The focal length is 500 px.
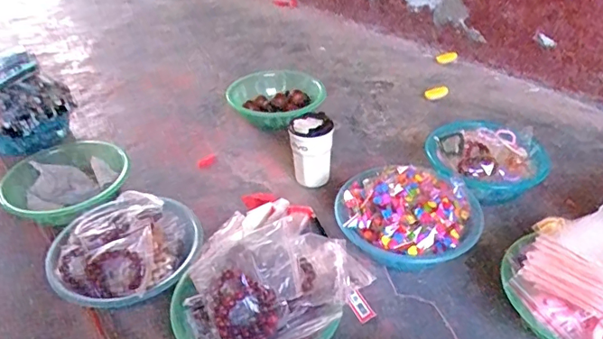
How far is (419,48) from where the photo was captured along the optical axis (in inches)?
61.42

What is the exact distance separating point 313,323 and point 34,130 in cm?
92.1

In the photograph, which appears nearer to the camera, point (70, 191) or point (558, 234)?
point (558, 234)

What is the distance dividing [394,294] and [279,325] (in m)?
0.225

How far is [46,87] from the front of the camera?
3.981 ft

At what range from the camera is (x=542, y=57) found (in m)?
1.332

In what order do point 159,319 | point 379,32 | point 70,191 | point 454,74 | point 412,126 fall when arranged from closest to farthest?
point 159,319
point 70,191
point 412,126
point 454,74
point 379,32

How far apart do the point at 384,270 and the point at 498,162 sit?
0.310 metres

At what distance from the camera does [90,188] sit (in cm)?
102.1

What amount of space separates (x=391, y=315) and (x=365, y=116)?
0.575 meters

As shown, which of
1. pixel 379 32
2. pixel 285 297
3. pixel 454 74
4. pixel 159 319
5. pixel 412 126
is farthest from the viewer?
pixel 379 32

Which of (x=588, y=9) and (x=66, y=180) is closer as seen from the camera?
(x=66, y=180)

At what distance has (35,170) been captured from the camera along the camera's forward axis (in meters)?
1.064

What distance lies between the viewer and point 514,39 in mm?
1383

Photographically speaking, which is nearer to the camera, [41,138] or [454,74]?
[41,138]

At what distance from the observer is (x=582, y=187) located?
1.002 metres

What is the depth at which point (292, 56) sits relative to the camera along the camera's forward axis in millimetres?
1610

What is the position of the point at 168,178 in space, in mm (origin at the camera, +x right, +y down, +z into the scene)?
(-294, 21, 1113)

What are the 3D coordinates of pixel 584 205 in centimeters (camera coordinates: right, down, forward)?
(54.3, 6.8, 96.7)

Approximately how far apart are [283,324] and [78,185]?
0.605 meters

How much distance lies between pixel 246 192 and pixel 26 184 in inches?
18.62

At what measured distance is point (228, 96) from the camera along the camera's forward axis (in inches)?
48.80

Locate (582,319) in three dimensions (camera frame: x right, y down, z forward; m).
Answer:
(0.364, 0.195, 0.653)
